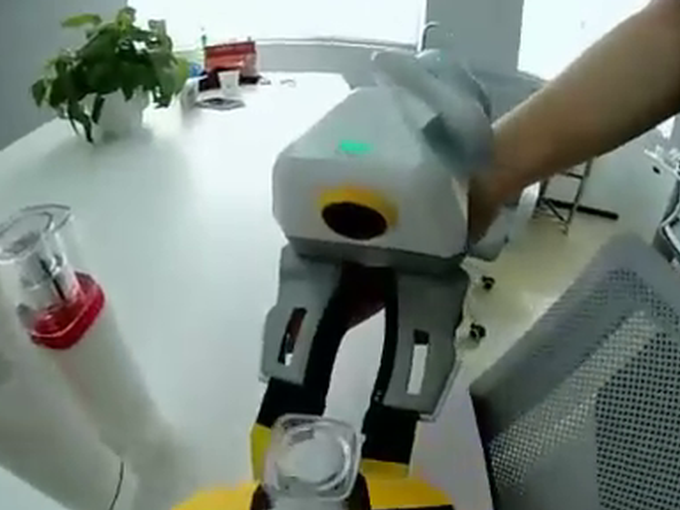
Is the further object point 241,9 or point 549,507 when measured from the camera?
point 241,9

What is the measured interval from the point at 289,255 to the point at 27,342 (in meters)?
0.123

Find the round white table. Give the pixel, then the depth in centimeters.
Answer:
(195, 218), 44.5 centimeters

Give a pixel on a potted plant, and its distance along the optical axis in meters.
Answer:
(110, 66), 0.635 meters

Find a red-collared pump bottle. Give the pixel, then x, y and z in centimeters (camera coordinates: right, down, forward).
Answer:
(55, 280), at (-11.3, 0.7, 11.8)

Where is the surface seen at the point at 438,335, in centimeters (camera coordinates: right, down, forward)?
(4.3, 3.3, 15.3)

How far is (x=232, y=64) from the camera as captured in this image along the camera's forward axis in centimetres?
135.1

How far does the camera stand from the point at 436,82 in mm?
121

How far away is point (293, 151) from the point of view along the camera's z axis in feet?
0.402

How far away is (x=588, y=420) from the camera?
0.195m

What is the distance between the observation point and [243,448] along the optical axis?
0.692 ft

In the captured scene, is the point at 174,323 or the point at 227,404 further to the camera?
the point at 174,323

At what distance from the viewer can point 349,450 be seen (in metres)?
0.102

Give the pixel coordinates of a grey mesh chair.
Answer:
(640, 448)

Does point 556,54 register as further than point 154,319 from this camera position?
Yes

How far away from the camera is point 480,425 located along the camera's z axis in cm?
25.4

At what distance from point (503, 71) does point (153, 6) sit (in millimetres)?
2272

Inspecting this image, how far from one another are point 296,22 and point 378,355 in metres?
2.298

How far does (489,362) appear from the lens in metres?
1.342

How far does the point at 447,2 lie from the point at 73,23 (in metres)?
2.061

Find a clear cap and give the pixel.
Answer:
[310, 466]

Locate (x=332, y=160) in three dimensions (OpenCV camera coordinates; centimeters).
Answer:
(-0.2, -3.0, 11.7)
